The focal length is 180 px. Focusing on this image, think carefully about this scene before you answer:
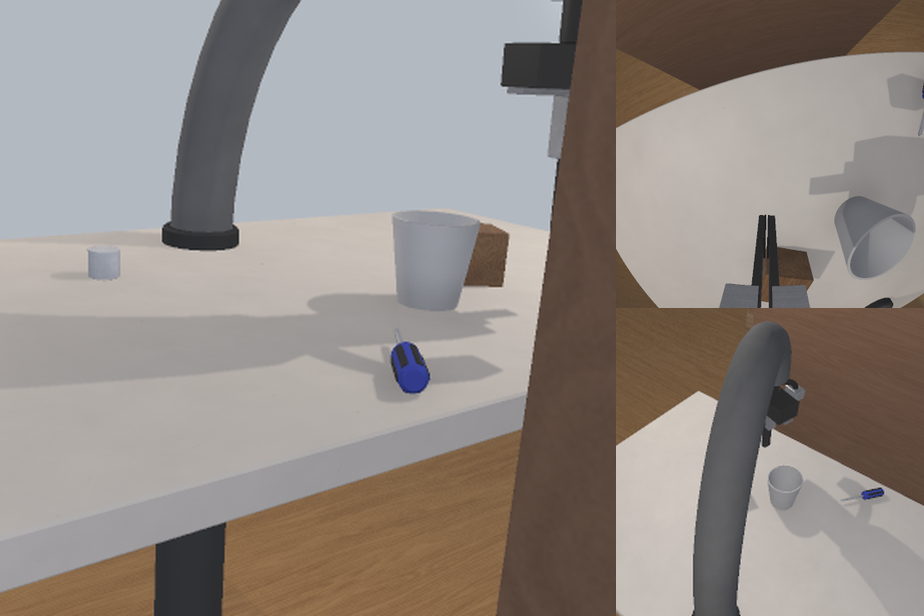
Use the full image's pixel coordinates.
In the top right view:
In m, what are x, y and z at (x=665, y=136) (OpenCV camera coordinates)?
(-0.135, -0.021, 0.198)

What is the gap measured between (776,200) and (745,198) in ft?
0.122

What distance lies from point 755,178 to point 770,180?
0.055 feet

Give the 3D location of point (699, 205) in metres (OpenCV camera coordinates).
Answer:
(-0.092, 0.068, 0.210)

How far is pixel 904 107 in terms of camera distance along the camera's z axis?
0.617ft

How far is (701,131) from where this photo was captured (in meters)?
0.197

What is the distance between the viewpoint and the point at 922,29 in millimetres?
943

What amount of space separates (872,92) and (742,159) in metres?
0.184

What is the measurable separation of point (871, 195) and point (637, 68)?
5.548ft

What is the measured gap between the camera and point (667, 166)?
0.669 feet

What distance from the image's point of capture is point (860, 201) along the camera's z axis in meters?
0.183

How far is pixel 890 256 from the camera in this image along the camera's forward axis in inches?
5.66

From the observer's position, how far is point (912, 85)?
18.3 centimetres

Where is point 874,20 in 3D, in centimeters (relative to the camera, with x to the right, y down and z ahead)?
(47.2, -58.0, 51.5)

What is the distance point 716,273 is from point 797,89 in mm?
294

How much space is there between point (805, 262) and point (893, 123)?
8.47 inches

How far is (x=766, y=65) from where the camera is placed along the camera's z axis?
930 millimetres

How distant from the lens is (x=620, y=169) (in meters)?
0.207
